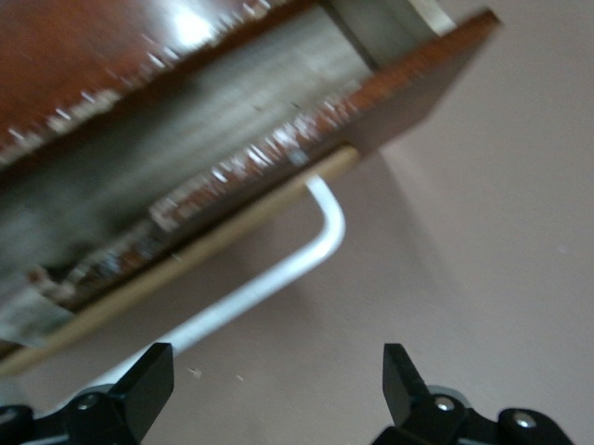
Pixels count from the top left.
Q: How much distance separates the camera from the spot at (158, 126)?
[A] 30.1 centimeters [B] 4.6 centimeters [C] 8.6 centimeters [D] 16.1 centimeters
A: [D] 16.1 centimeters
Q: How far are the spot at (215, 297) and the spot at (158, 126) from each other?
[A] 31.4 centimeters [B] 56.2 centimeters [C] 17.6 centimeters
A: [C] 17.6 centimeters
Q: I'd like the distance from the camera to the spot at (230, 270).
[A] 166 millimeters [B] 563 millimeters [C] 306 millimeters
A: [C] 306 millimeters
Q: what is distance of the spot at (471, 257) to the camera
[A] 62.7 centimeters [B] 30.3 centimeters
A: [B] 30.3 centimeters
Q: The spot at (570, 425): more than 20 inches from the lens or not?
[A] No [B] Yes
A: [A] No
